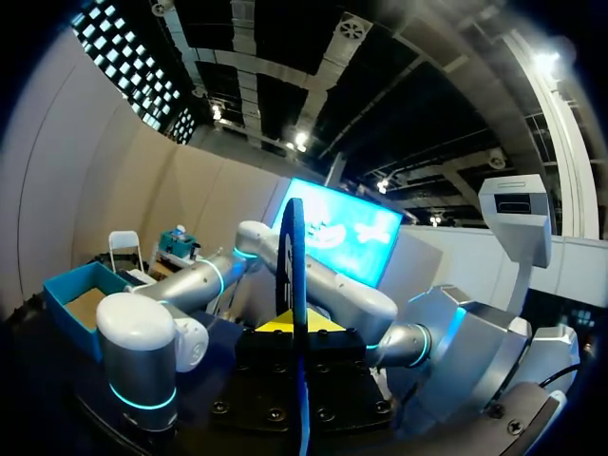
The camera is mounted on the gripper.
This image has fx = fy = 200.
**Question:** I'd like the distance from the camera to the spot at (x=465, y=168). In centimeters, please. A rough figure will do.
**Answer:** 430

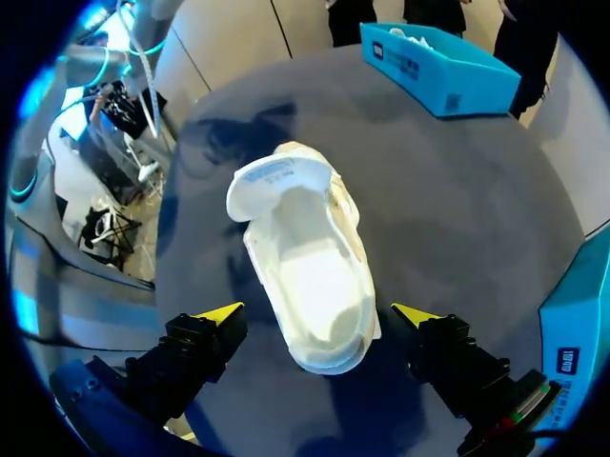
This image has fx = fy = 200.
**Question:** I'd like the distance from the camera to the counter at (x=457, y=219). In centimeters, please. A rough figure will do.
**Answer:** 23

